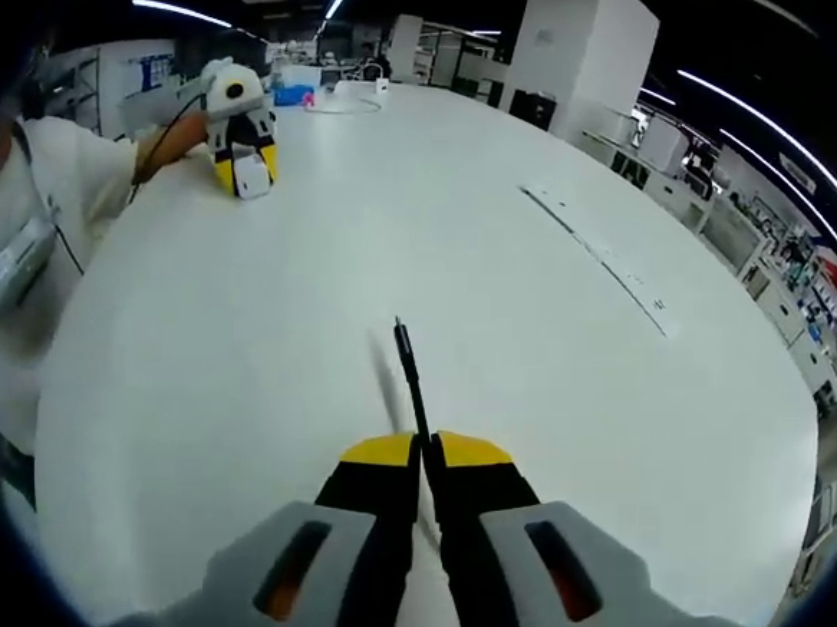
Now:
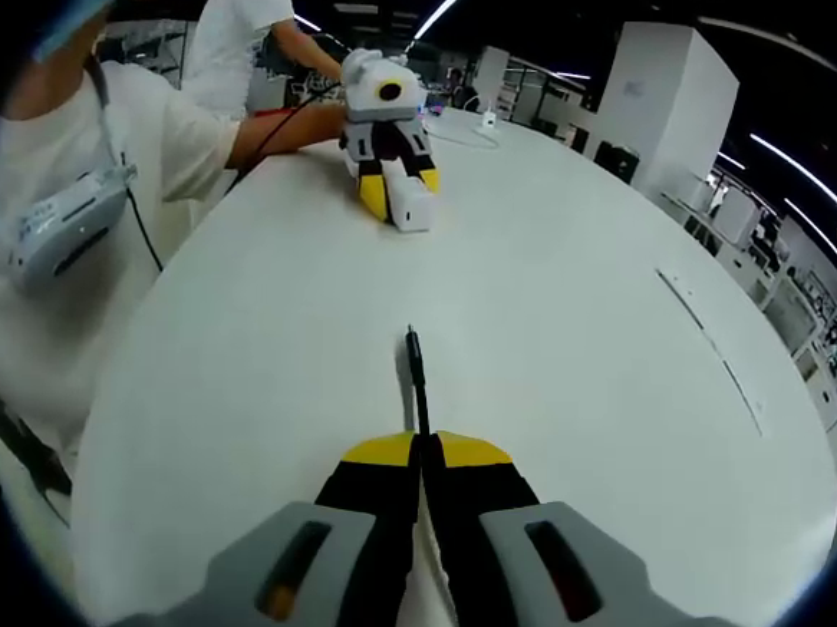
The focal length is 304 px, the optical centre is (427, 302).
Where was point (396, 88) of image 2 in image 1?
[239, 86]
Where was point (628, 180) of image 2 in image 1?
[545, 125]
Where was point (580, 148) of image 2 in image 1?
[496, 101]
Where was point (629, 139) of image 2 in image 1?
[544, 85]
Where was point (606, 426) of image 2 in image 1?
[385, 320]
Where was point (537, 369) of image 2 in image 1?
[321, 279]
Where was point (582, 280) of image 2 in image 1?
[407, 206]
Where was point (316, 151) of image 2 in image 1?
[201, 151]
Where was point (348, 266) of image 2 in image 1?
[198, 236]
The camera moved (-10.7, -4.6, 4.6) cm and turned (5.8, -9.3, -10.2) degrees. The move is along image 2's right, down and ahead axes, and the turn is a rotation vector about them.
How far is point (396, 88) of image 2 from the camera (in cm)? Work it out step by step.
In image 1: (239, 86)
Lens distortion: too large to triangulate
Depth by eye ≈ 25.8 cm
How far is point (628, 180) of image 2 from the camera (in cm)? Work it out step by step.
In image 1: (545, 125)
Lens distortion: too large to triangulate
Depth by eye ≈ 222.6 cm
